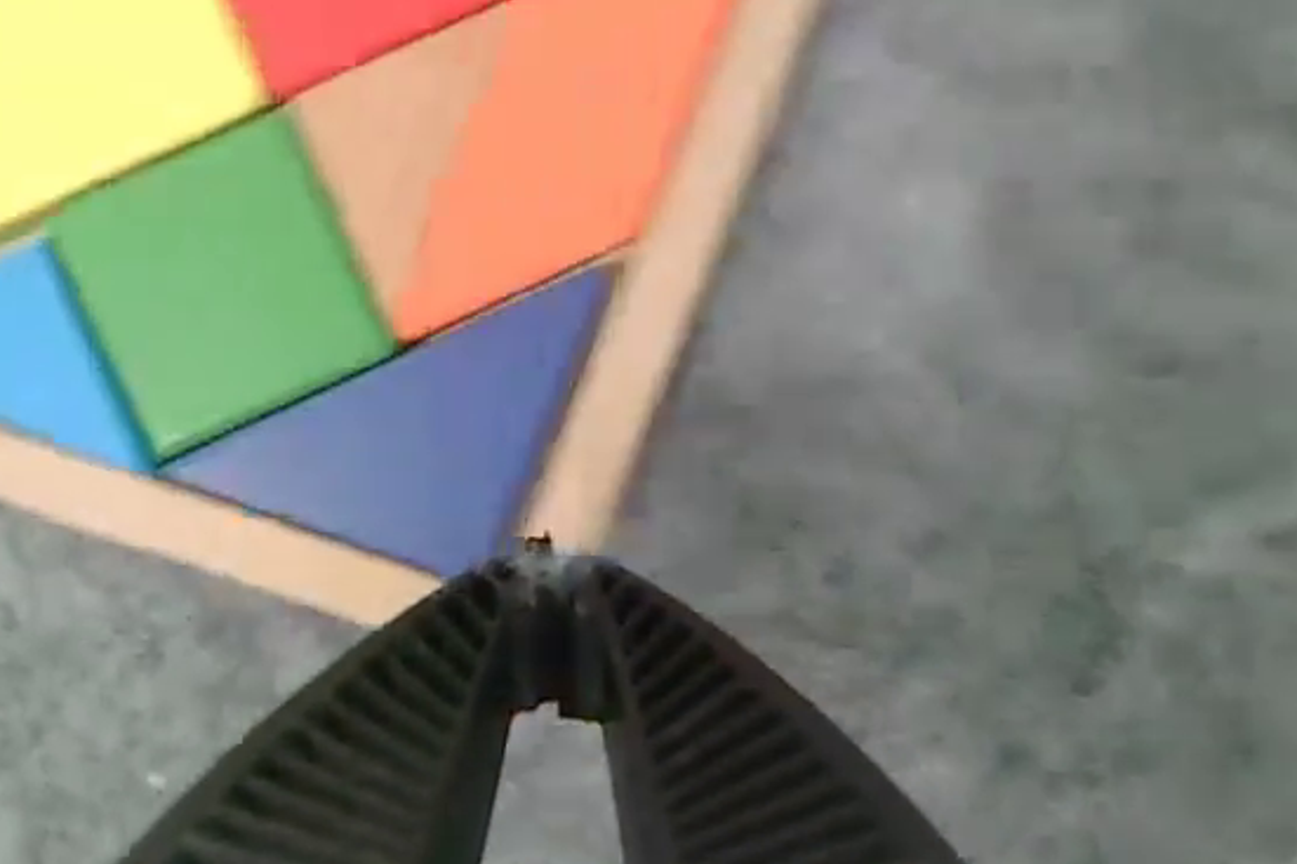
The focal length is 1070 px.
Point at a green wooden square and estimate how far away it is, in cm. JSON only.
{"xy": [224, 297], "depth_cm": 14.3}
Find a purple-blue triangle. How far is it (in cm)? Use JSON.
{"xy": [408, 462], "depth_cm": 14.9}
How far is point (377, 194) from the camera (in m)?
0.14
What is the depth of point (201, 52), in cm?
14.0
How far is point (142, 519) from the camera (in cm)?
14.6
